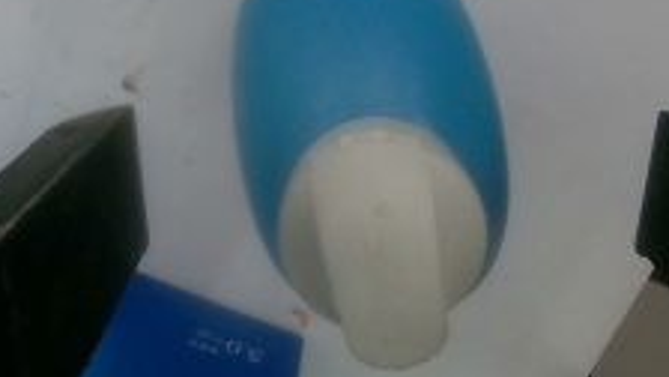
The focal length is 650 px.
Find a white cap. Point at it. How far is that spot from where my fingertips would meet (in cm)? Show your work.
Where the fingertips would meet: pixel (384, 166), depth ≈ 11.4 cm
White cap: pixel (383, 243), depth ≈ 9.2 cm
Forward = object depth - fingertip depth = 9.2 - 11.4 = -2.2 cm
Right of the fingertips ≈ -0.2 cm
Down from the fingertips ≈ 1.0 cm
Distance = √(forward² + right² + down²) = √((-2.2)² + (-0.2)² + 1.0²) = 2.4 cm
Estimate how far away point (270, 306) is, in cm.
31.4
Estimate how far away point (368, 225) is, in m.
0.093
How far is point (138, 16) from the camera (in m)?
0.279
